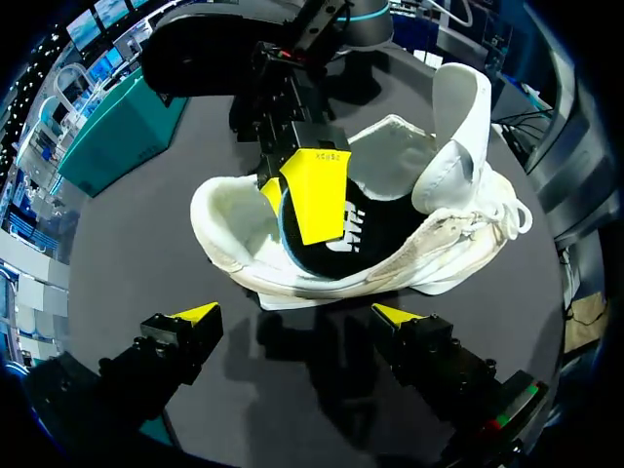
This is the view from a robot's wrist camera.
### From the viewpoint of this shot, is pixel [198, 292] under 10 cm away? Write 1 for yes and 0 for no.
0

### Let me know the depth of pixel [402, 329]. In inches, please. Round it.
3 in

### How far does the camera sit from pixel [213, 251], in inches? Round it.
4 in

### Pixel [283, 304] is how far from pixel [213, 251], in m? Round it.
0.09 m

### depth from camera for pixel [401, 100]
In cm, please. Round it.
26 cm

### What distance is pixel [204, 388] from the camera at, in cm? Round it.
15 cm

